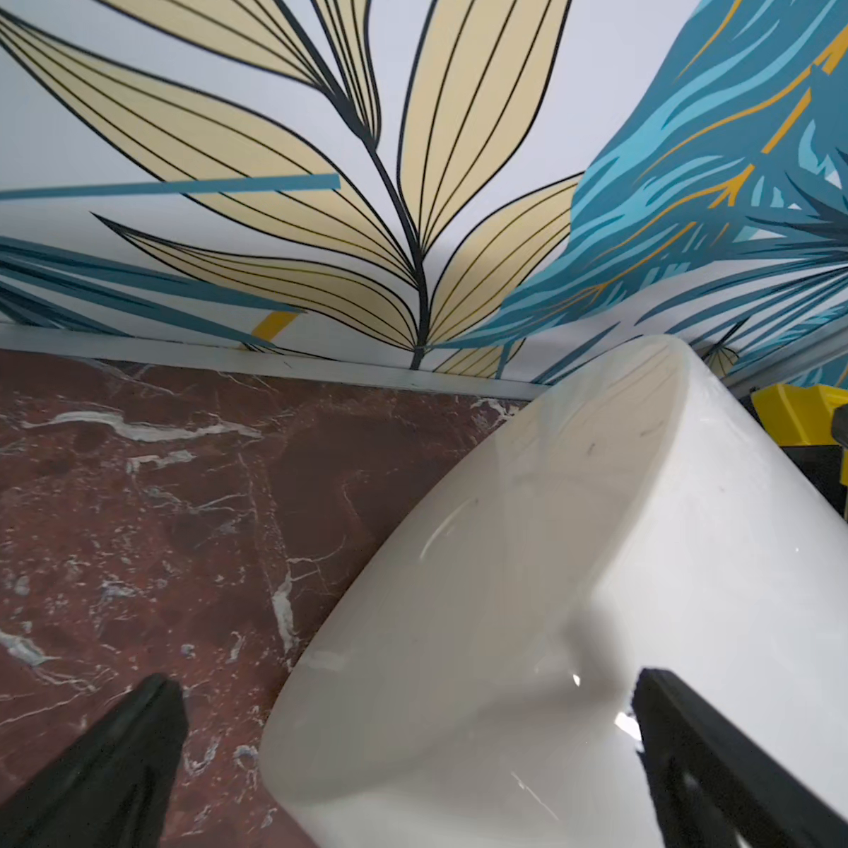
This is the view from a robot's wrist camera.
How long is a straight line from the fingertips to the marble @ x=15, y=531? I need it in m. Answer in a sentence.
Distance from the claw tips to the marble @ x=15, y=531 is estimated at 0.253 m.

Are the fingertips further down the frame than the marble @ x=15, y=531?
Yes.

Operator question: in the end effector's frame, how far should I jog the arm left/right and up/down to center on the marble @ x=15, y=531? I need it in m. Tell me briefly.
It's 0.203 m left and 0.071 m down.

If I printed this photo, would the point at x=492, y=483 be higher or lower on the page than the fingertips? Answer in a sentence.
The point at x=492, y=483 is higher in the photo.

